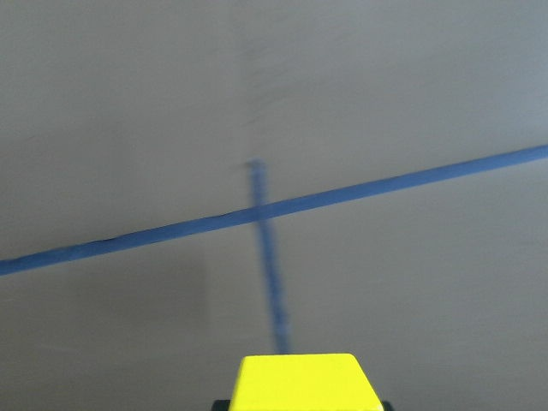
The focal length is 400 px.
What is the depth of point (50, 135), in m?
0.29
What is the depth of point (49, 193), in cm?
28.7
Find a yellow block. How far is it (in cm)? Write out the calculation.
Location: (309, 381)
Edge pixels: (236, 382), (368, 382)
Apparent size = 368 - 236 = 132 px
Physical size ≈ 4.7 cm
Distance from the camera = focal length · physical size / apparent size = 400 · 4.7 / 132 = 14.2 cm
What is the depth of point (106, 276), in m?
0.29
